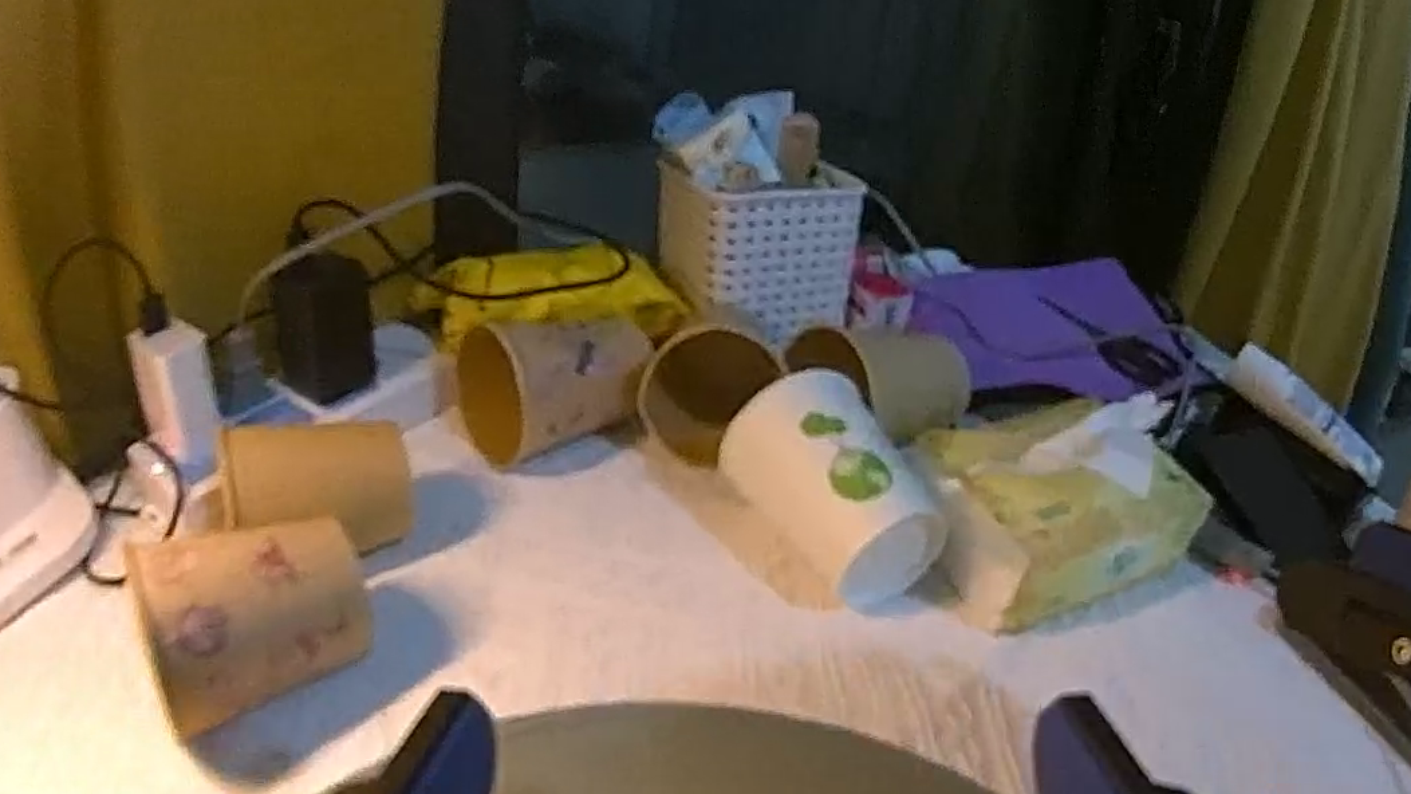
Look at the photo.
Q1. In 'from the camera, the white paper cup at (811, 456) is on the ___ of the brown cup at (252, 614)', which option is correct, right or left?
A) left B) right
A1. B

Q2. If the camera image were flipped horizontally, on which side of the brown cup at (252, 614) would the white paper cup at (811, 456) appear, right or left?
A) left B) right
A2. A

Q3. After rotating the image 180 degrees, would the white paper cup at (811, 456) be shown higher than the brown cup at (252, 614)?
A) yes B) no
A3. B

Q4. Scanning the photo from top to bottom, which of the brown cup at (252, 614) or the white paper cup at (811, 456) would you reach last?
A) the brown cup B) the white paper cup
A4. A

